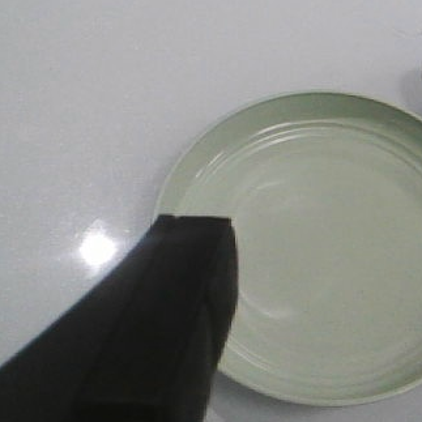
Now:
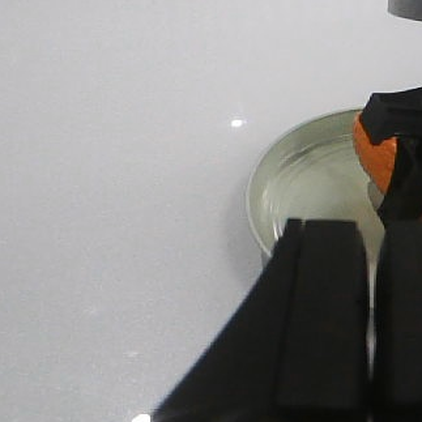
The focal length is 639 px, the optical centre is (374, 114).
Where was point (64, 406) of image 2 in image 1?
out of view
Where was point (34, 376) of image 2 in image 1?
out of view
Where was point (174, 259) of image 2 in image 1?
[61, 286]
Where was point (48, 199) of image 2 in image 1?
out of view
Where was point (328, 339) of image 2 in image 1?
on the gripper
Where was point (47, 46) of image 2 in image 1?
out of view
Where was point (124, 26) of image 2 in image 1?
out of view
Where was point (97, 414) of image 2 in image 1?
out of view
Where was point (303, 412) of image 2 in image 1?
on the gripper
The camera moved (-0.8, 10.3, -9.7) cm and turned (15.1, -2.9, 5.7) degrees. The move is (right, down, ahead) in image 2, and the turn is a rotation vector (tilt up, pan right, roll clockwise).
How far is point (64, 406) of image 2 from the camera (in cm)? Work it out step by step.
Same point in image 1: out of view, so can't triangulate
Estimated depth ≈ 33.3 cm
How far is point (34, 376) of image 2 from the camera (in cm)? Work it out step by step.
Same point in image 1: out of view, so can't triangulate
Estimated depth ≈ 34.6 cm
